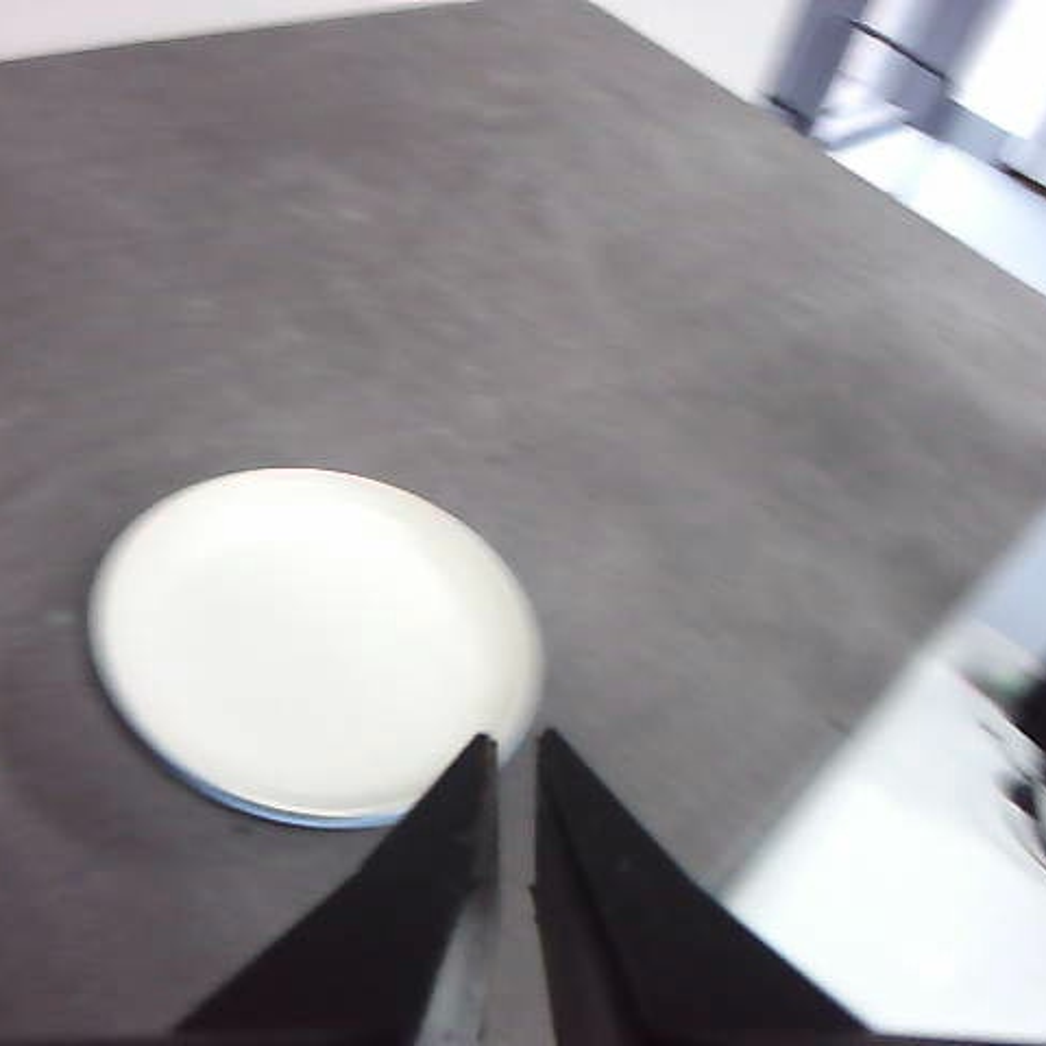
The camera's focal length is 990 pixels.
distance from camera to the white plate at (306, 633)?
Estimated at 49.7 centimeters.
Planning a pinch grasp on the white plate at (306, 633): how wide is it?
About 21.8 centimeters.
